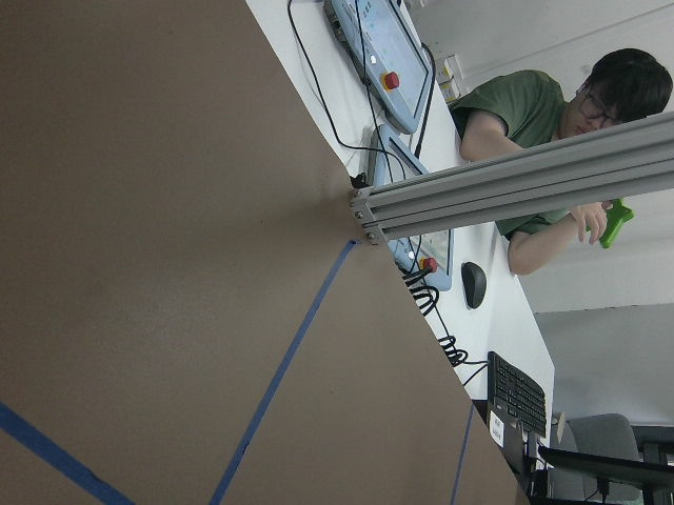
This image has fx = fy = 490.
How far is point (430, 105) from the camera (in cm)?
106.0
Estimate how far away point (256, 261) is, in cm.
44.2
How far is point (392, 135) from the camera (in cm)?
86.5
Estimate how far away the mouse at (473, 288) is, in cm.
112.5
